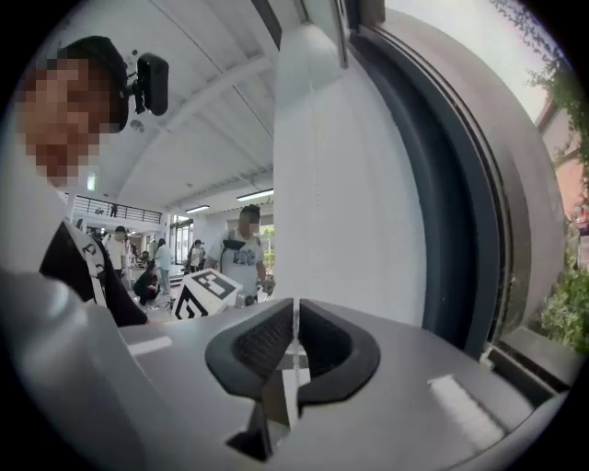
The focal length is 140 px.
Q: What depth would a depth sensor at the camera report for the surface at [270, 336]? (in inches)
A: 2.8 inches
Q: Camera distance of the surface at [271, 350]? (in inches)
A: 2.7 inches
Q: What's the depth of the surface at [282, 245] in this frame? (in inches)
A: 8.7 inches
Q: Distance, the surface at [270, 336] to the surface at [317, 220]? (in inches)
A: 6.5 inches
